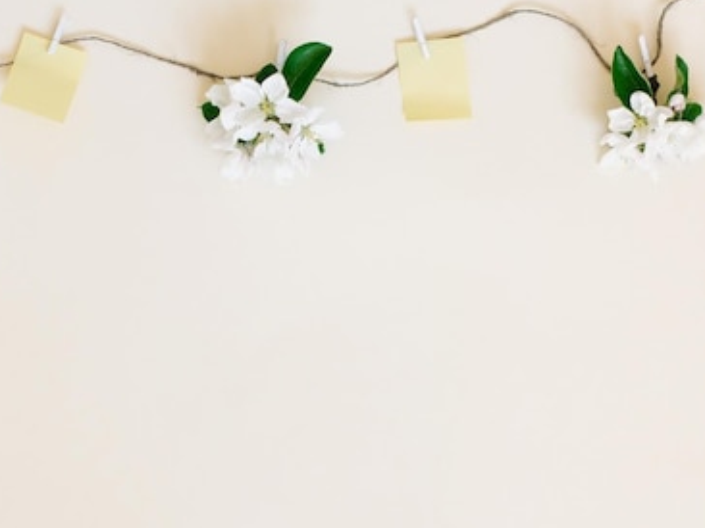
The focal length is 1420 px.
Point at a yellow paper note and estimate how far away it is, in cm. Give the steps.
Position in the image: (43, 78)
Endpoints: (29, 110), (62, 45)
Size in the image = sqrt((62 - 29)^2 + (110 - 45)^2) = 73 px
True size: about 4.8 cm
Distance = focal length * true size / size in the image = 1420 * 4.8 / 73 = 93.4 cm
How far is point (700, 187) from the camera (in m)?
0.954
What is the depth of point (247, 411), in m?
0.923
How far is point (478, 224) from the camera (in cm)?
94.1
